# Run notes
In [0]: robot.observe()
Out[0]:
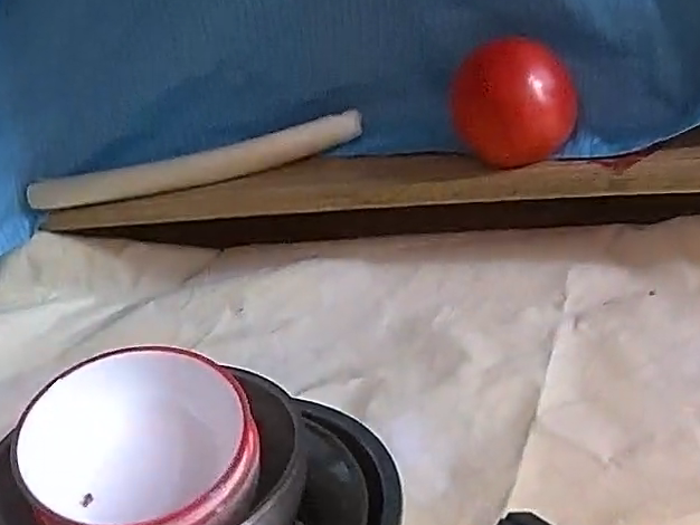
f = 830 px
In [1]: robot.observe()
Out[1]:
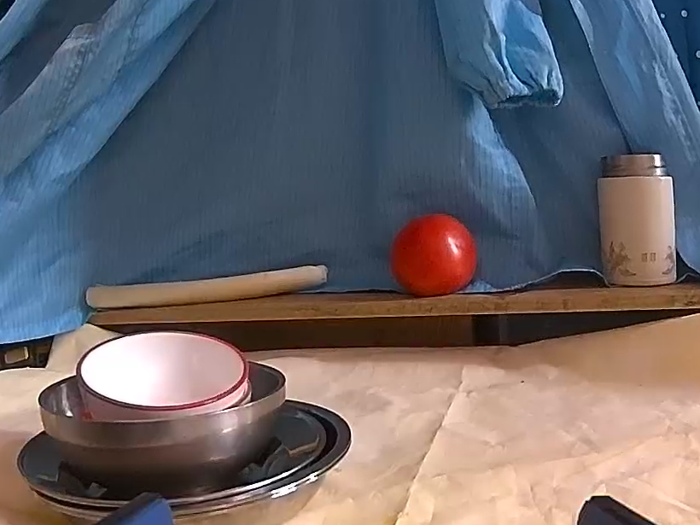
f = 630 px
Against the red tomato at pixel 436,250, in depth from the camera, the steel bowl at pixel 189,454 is closer.
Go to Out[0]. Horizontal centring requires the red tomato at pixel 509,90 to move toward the left.
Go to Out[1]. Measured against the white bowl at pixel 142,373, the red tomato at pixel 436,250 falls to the right in the image.
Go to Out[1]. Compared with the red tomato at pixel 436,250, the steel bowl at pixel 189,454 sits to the left in the photo.
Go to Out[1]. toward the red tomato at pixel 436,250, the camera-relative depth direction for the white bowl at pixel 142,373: farther
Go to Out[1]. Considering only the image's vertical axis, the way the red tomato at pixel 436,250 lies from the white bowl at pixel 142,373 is up.
